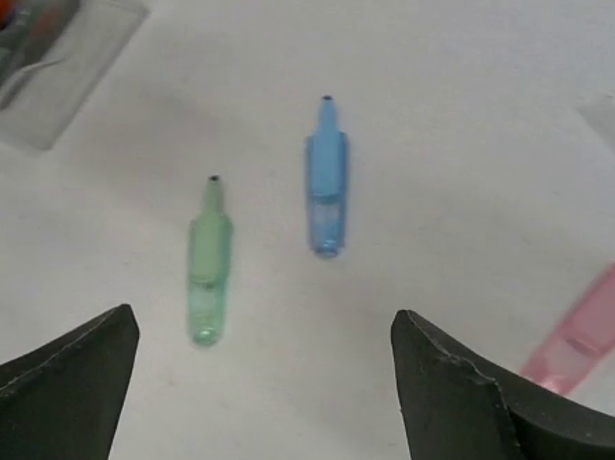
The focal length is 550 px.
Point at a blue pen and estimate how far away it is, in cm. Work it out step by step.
Pixel: (327, 143)
Opposite edges: (306, 177), (347, 177)
Size in pixels = 347 − 306 = 41 px
Physical size ≈ 2.5 cm
Depth = focal length × physical size ÷ size in pixels = 550 × 2.5 ÷ 41 = 33.5 cm
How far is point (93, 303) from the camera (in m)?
0.38
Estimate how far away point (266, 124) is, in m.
0.39
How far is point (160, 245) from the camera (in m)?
0.38
